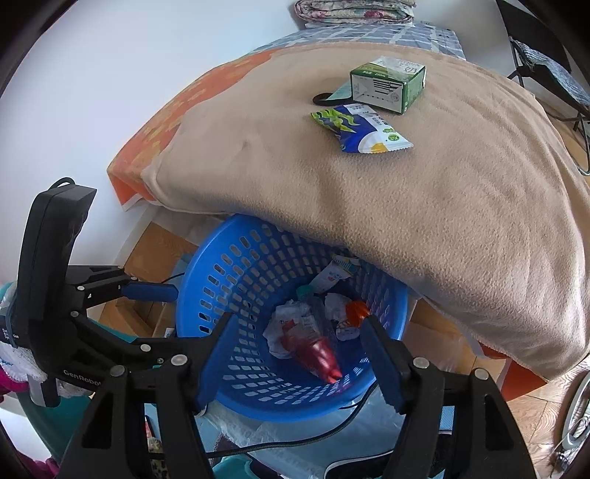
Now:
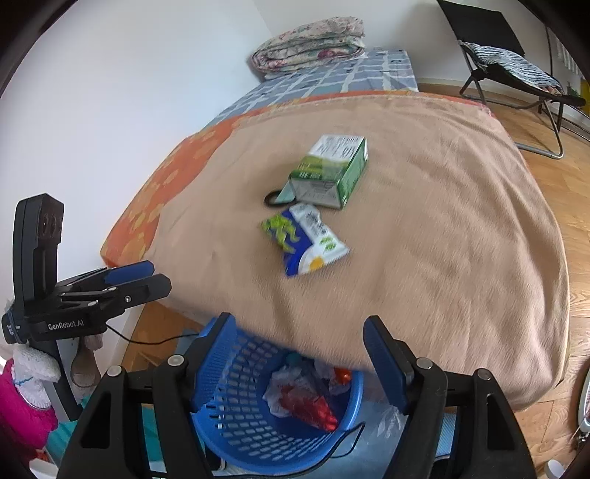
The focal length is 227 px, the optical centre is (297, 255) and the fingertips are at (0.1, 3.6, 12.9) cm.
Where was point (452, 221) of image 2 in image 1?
[507, 155]
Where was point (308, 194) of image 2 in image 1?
[367, 94]
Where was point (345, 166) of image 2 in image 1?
[410, 76]
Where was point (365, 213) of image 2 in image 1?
[425, 124]
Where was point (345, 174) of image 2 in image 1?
[410, 82]
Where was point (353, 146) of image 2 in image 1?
[414, 67]
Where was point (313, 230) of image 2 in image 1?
[375, 120]
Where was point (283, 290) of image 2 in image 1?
[334, 172]
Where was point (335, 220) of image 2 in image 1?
[395, 121]
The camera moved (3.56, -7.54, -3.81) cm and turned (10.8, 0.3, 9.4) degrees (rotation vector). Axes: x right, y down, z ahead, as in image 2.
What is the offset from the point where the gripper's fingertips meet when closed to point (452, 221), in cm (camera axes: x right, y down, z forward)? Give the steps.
Match in image 1: (507, 155)
Lens distortion: too large to triangulate
Depth ~ 20.2 cm
Right of the camera ~ 16.8 cm
Down from the camera ~ -3.7 cm
From the fingertips = (right, down, depth) - fingertips = (16.8, -3.7, 20.2) - (0.1, 3.6, 12.9) = (16.7, -7.3, 7.3) cm
Would closing now pinch that exact spot? no
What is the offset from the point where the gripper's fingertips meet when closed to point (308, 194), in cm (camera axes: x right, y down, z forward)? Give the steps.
Match in image 1: (367, 94)
Lens distortion: too large to triangulate
Depth ~ 26.2 cm
Right of the camera ~ 1.3 cm
Down from the camera ~ -7.3 cm
From the fingertips = (right, down, depth) - fingertips = (1.3, -7.3, 26.2) - (0.1, 3.6, 12.9) = (1.2, -10.9, 13.3) cm
Would closing now pinch that exact spot? no
